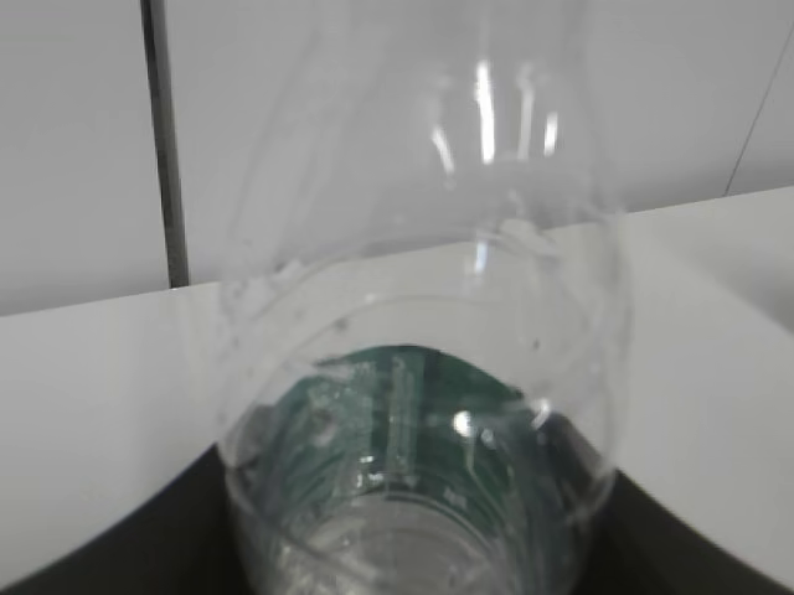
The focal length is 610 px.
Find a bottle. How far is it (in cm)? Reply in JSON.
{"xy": [423, 310], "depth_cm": 29.0}
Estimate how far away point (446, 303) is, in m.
0.296
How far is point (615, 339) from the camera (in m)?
0.284
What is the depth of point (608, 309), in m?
0.305
